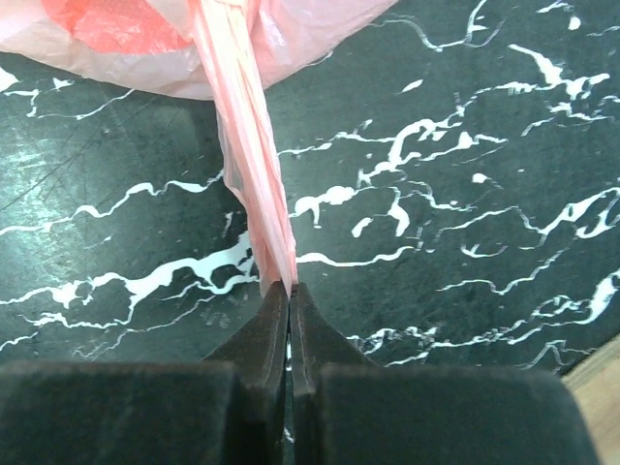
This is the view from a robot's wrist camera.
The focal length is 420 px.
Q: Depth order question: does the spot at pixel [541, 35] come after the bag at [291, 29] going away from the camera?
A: Yes.
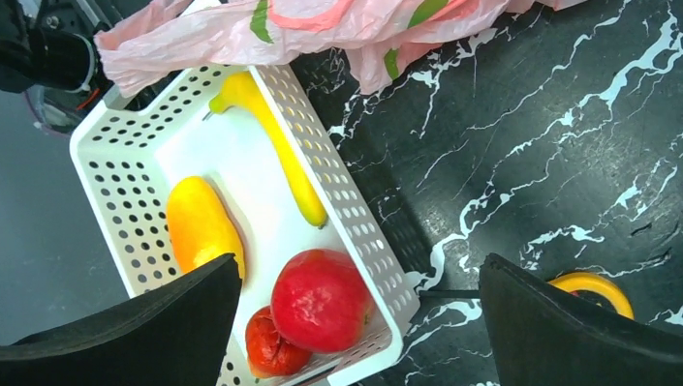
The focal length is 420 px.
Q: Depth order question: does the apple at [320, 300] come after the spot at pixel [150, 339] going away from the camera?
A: Yes.
